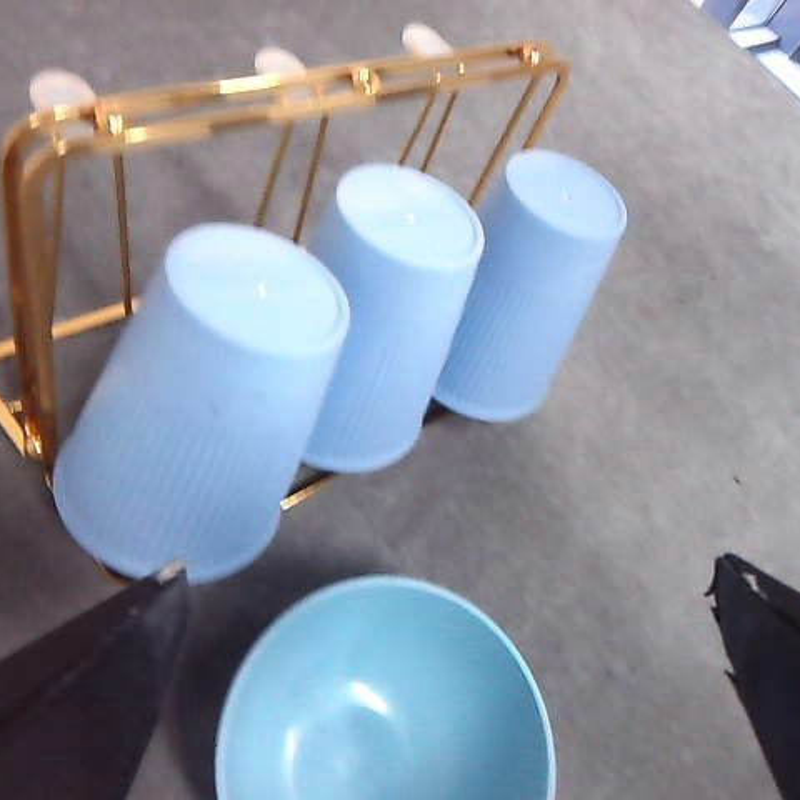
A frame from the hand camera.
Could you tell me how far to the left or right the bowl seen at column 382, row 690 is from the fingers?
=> 3.0cm left.
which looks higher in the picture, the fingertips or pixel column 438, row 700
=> The fingertips.
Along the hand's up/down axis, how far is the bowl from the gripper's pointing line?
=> 15.1cm down.
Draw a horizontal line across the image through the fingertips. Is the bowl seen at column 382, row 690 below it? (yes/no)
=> Yes.
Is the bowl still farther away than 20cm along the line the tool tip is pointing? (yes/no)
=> No.
